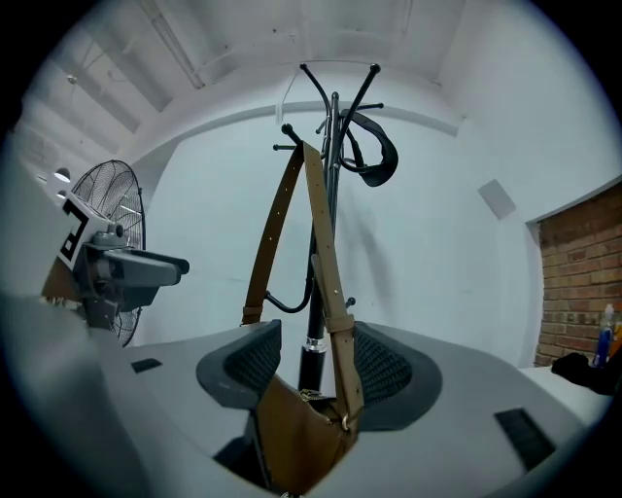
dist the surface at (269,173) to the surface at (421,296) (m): 0.880
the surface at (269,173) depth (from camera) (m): 0.676
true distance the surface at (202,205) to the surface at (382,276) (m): 0.960
